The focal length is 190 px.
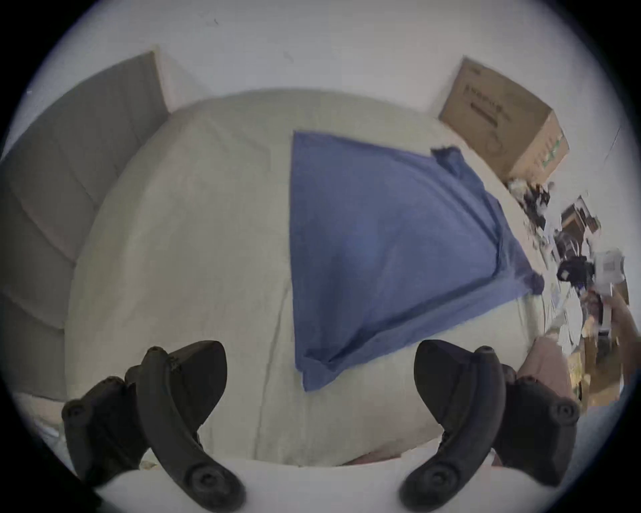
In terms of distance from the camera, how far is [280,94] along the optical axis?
0.599 m

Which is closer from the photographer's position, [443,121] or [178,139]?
[178,139]

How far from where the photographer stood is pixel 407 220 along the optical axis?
31.6 cm

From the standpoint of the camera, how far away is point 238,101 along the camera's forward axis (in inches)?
21.43

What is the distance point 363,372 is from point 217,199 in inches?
13.68

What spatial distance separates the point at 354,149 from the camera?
404 mm

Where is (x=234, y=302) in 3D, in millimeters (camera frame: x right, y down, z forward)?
(-109, 57, 220)

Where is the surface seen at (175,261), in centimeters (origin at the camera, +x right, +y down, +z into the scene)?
(-21.9, 0.5, 23.3)

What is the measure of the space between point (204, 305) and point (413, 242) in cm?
33.0

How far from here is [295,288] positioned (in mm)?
238

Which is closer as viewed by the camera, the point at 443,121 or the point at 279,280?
the point at 279,280

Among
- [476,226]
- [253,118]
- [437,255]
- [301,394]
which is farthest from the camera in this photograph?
[253,118]

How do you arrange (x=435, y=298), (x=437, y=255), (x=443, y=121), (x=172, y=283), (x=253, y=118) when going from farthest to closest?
(x=443, y=121) > (x=253, y=118) > (x=437, y=255) > (x=435, y=298) > (x=172, y=283)

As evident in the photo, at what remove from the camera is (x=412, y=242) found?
0.966 ft

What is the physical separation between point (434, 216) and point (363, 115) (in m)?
0.477

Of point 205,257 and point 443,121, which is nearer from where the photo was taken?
point 205,257

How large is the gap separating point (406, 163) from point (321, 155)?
0.219 metres

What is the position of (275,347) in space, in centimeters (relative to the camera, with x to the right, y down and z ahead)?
(-5.3, 10.6, 20.3)

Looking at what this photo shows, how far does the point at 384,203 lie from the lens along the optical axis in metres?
0.328

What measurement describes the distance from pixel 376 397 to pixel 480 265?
1.048ft

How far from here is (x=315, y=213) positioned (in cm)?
29.6

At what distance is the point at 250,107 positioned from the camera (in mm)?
502

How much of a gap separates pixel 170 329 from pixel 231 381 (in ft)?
0.355
